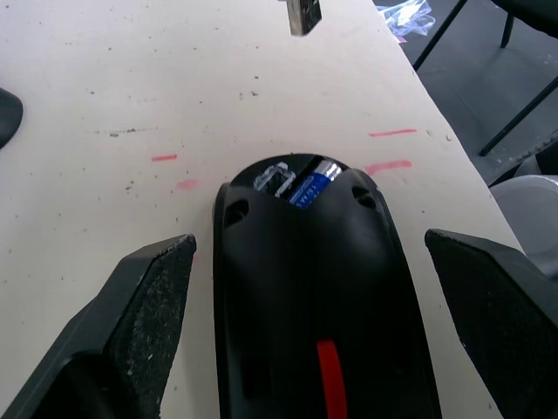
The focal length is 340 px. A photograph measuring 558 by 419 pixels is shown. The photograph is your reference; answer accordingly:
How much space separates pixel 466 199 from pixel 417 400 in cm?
8.4

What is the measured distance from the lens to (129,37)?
0.683ft

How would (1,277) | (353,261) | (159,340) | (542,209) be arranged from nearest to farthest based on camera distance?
(159,340)
(353,261)
(1,277)
(542,209)

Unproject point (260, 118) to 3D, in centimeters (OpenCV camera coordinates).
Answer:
(-1.0, -4.4, 16.6)

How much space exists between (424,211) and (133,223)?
0.114 meters

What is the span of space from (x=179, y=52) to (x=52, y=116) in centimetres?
7.6

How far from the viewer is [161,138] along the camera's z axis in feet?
0.522

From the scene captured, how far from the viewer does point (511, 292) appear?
65 millimetres

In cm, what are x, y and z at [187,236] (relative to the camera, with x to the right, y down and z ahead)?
(-2.8, 0.8, 10.2)

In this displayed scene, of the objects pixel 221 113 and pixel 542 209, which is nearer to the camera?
pixel 221 113

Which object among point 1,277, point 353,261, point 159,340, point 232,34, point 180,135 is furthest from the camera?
point 232,34

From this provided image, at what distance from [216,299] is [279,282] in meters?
0.019

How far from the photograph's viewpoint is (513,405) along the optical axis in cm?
6.4

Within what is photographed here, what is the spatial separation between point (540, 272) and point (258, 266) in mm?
65

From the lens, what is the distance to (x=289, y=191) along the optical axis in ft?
0.385

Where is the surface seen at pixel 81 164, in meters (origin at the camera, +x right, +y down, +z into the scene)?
(-0.088, -0.020, 0.151)

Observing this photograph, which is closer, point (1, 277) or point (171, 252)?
point (171, 252)

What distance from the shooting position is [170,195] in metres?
0.140

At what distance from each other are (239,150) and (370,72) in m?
0.088

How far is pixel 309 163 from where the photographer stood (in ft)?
0.421

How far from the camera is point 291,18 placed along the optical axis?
88 mm

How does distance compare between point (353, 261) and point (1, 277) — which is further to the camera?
point (1, 277)

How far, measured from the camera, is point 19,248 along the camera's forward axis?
0.128m
